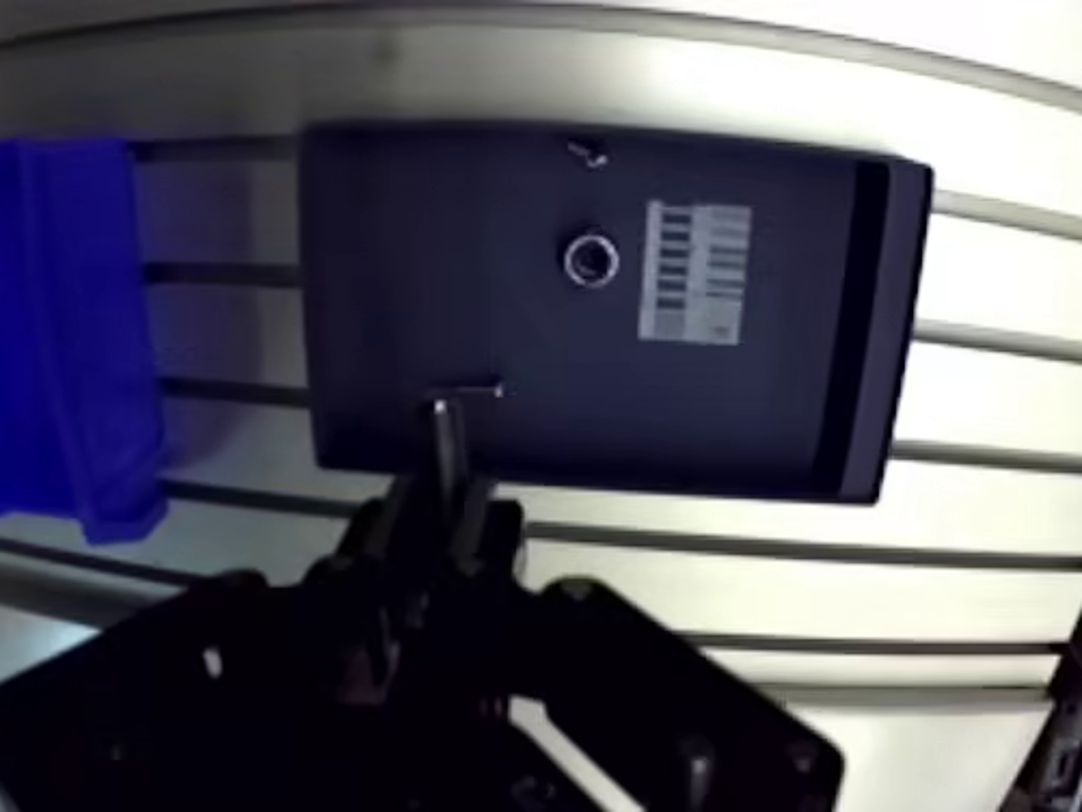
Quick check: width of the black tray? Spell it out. thirteen centimetres
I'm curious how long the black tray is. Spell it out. twenty-one centimetres
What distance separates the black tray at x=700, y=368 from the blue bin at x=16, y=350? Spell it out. thirty centimetres
